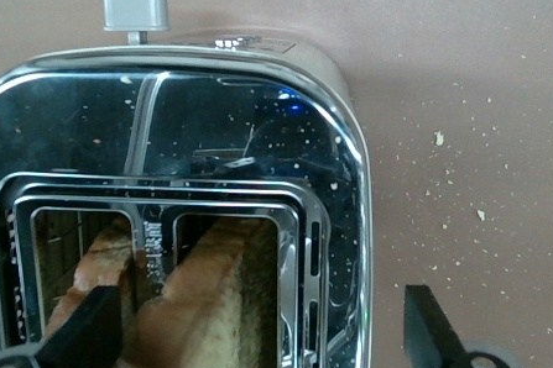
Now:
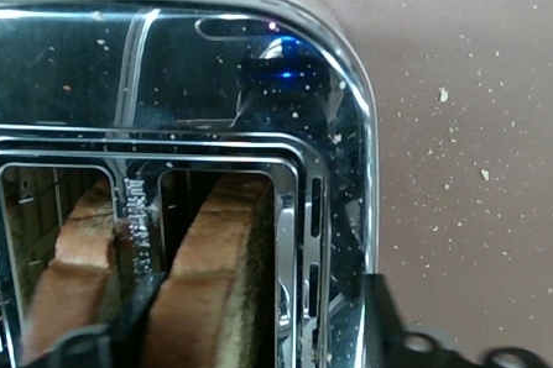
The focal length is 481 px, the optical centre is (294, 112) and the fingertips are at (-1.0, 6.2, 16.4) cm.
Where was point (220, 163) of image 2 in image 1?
[230, 208]
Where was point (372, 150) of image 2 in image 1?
[366, 195]
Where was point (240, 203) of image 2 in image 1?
[234, 237]
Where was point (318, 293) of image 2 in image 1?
[317, 328]
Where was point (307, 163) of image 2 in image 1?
[307, 208]
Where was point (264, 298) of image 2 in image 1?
[270, 330]
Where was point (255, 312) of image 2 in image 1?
[260, 342]
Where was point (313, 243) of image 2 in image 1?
[313, 282]
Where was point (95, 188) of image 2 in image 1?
[113, 224]
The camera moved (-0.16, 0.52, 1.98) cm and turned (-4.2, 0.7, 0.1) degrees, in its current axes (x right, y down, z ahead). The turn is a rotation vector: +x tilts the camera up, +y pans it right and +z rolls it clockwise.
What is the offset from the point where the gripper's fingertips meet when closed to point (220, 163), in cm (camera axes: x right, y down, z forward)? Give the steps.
In image 1: (230, 208)
Lens distortion: small
Corrected for the turn = (230, 208) rotated by (4.2, -0.7, -0.1) degrees = (225, 172)
Shift in y = 172 − 163 = 9 px, too small to triangulate
Estimated depth ≈ 14.6 cm
Right of the camera = (x − centre x) × depth ÷ focal length = (220 − 294) × 14.6 ÷ 481 = -2.2 cm
Down from the camera = (y − centre y) × depth ÷ focal length = (163 − 112) × 14.6 ÷ 481 = 1.5 cm
Offset = (right, down, depth) − fingertips = (-2.2, 1.5, 14.6) − (-1.0, 6.2, 16.4) = (-1.2, -4.7, -1.8) cm
Between the fingers? no
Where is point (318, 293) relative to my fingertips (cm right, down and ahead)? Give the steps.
In image 1: (317, 328)
Lens distortion: small
Corrected for the turn = (317, 328) rotated by (4.2, -0.7, -0.1) degrees = (311, 287)
Shift in x = 311 − 318 = -7 px, too small to triangulate
Estimated depth ≈ 15.7 cm
Right of the camera = (x − centre x) × depth ÷ focal length = (318 − 294) × 15.7 ÷ 481 = 0.8 cm
Down from the camera = (y − centre y) × depth ÷ focal length = (293 − 112) × 15.7 ÷ 481 = 5.9 cm
Offset = (right, down, depth) − fingertips = (0.8, 5.9, 15.7) − (-1.0, 6.2, 16.4) = (1.8, -0.3, -0.7) cm
Between the fingers? yes
